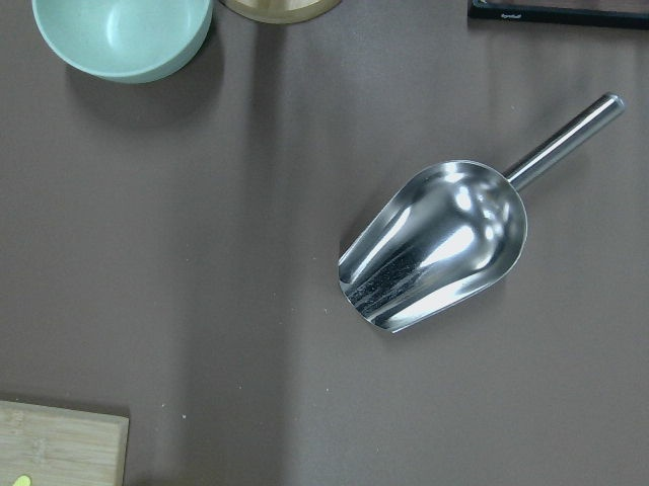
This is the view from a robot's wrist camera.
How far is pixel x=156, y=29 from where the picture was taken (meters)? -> I'd estimate 0.392 meters.
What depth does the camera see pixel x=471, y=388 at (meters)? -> Depth: 0.374 meters.
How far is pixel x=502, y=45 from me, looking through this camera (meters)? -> 0.389 meters from the camera.
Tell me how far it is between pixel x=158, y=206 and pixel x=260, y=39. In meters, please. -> It comes to 0.164 meters.
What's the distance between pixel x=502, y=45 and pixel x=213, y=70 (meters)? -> I get 0.243 meters.
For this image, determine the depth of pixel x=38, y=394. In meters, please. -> The depth is 0.386 meters.
